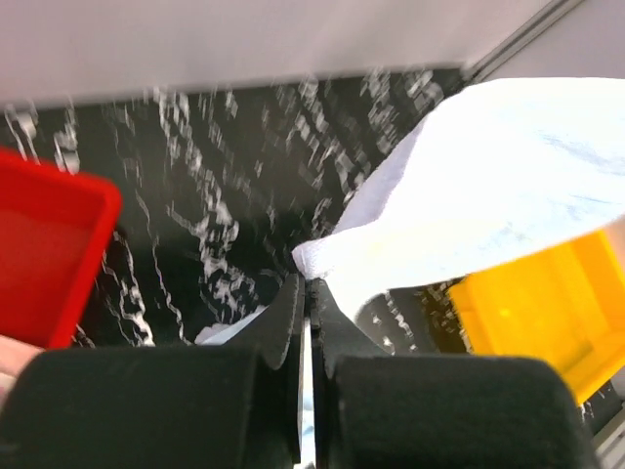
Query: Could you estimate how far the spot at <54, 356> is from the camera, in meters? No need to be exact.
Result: That's 0.03 m.
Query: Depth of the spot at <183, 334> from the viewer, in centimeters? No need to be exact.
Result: That's 44 cm.
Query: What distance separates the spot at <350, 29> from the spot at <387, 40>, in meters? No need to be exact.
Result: Roughly 0.09 m.
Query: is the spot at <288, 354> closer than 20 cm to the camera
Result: Yes.
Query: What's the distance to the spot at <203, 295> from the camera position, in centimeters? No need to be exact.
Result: Maybe 46 cm.
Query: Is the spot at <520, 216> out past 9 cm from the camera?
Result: Yes.
